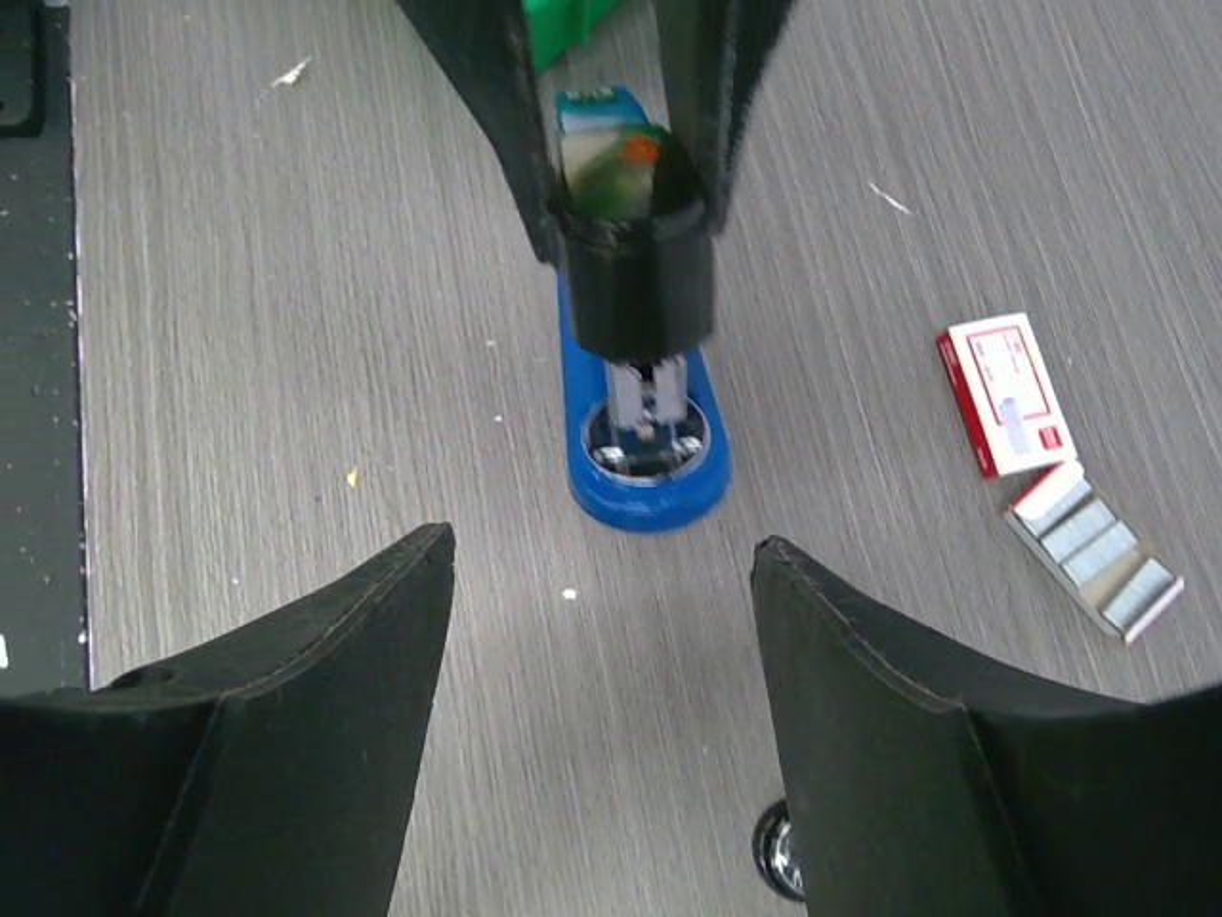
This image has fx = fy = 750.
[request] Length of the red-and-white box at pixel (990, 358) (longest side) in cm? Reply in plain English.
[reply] close to 6.9 centimeters
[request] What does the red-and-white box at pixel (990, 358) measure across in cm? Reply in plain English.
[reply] I'd put it at 4.1 centimeters.
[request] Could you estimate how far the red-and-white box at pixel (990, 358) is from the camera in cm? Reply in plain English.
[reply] 32.8 centimeters or so.
